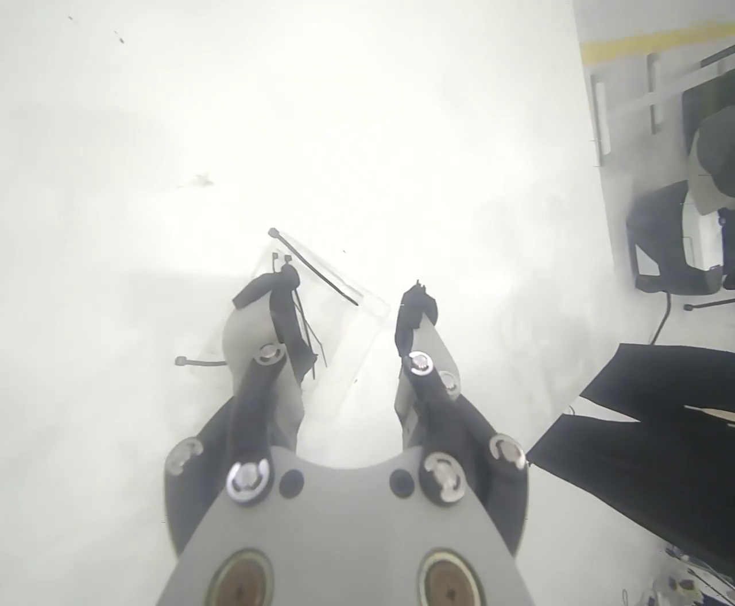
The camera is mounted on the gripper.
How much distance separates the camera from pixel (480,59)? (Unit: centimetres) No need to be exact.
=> Depth: 26 centimetres.
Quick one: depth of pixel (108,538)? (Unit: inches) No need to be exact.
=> Looks like 6 inches.
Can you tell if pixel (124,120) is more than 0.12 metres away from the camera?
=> yes
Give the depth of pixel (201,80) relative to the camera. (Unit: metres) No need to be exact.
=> The camera is 0.17 metres from pixel (201,80).
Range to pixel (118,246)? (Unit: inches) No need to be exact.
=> The depth is 6 inches.
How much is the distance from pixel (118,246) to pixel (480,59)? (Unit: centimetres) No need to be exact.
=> Straight line: 36 centimetres.
